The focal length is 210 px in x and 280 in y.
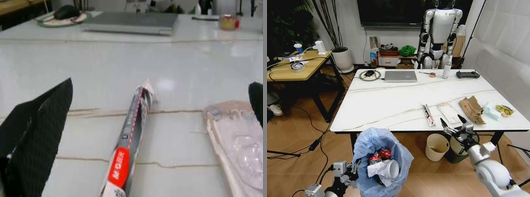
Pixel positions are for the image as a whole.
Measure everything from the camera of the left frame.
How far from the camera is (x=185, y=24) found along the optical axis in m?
0.706

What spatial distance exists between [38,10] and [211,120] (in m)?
1.637

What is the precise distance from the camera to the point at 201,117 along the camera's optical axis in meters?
0.323

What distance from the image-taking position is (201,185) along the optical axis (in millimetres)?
235

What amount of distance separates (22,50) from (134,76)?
36.8cm

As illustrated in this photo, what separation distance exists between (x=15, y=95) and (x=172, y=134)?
308 mm

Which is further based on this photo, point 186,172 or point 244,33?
point 244,33

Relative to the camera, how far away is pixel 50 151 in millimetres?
97

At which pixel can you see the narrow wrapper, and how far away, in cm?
(125, 156), 22.2 cm

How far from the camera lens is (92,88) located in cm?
41.2

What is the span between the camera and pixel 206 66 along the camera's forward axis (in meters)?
0.454

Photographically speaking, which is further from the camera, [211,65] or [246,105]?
[211,65]

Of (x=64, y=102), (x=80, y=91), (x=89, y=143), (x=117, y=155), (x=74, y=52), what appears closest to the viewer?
(x=64, y=102)

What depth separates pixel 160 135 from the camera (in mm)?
299

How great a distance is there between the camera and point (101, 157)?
0.908 ft

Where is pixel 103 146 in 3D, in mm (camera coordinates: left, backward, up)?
(38, -291, -49)

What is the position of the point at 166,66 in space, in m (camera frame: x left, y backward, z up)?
(-0.079, -0.467, 0.054)

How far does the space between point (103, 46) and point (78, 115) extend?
27.2 cm
